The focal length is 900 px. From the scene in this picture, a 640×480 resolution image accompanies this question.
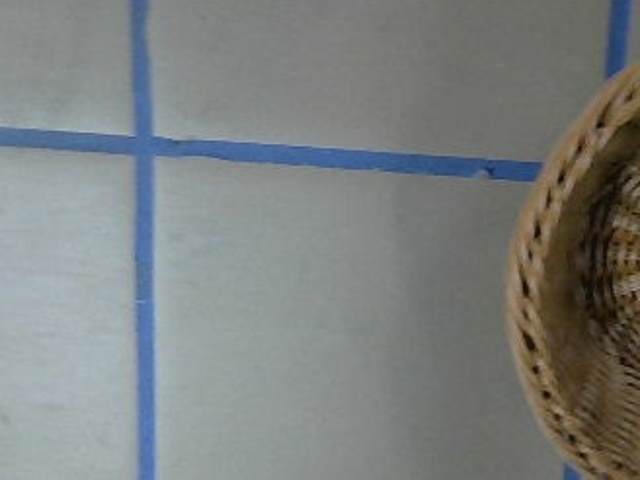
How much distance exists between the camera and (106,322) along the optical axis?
1.663 feet

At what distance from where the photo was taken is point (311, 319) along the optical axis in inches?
19.04

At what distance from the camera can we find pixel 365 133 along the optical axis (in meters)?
0.458

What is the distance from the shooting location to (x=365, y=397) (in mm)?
487

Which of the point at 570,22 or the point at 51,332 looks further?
the point at 51,332

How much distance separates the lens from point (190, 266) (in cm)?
49.1

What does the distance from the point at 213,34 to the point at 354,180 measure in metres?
0.101

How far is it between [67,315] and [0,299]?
39 mm

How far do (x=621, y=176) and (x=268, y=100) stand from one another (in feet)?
0.591

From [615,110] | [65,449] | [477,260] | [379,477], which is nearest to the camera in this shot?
[615,110]

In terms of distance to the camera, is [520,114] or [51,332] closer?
[520,114]

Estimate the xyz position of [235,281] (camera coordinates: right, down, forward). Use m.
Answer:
(-0.045, 0.023, 0.488)

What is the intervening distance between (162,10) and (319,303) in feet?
0.554

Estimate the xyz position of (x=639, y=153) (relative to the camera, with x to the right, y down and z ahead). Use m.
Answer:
(0.152, -0.042, 0.421)

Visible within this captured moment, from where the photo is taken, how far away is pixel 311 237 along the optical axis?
0.474 m

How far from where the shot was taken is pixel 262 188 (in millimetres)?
474

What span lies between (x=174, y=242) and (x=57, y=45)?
0.383 feet

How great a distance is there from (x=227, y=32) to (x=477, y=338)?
0.202m

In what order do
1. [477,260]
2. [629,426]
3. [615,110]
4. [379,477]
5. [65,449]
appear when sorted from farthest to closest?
1. [65,449]
2. [379,477]
3. [477,260]
4. [629,426]
5. [615,110]

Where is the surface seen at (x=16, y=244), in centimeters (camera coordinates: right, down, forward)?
(-16.4, 0.3, 50.7)

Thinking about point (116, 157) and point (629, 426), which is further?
point (116, 157)

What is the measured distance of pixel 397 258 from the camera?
1.536 feet

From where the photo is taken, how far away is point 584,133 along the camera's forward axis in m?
0.368
